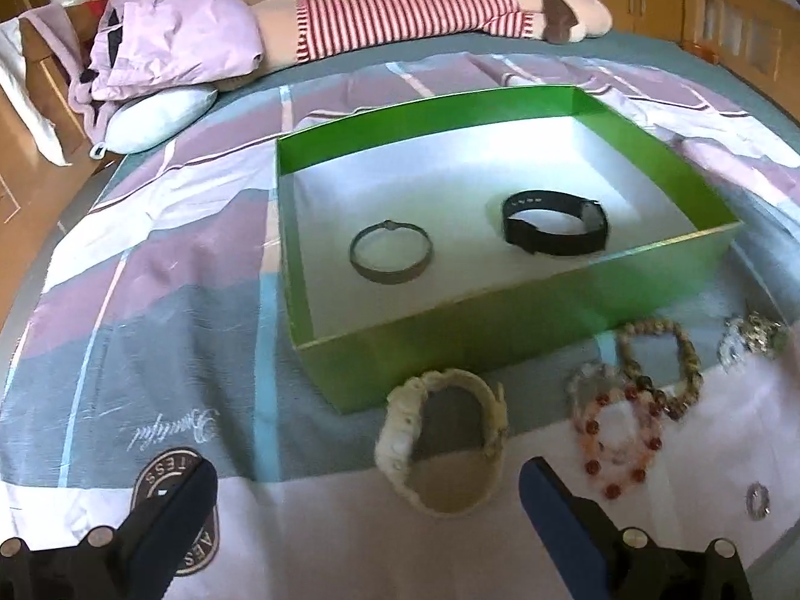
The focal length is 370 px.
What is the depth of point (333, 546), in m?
0.166
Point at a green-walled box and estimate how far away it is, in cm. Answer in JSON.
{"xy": [438, 165], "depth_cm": 29.3}
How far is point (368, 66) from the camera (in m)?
0.504
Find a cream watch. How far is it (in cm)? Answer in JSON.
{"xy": [405, 402], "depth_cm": 16.2}
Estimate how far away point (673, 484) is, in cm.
13.9
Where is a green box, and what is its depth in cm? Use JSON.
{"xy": [482, 328], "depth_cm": 15.8}
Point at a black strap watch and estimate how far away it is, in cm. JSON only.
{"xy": [522, 233], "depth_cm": 22.5}
